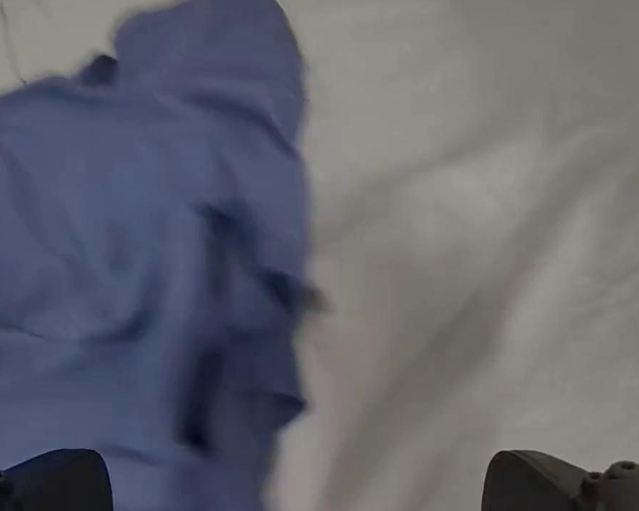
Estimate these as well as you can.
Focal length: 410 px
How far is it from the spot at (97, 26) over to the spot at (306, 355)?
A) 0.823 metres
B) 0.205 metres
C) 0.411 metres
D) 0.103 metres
C
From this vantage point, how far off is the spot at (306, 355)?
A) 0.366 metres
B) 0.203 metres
B
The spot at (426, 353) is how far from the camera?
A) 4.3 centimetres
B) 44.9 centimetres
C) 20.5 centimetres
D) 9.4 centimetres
C
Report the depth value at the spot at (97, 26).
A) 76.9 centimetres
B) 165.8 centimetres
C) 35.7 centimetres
C
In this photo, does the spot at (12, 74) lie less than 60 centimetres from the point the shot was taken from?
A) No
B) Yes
B
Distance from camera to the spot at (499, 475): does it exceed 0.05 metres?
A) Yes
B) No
A
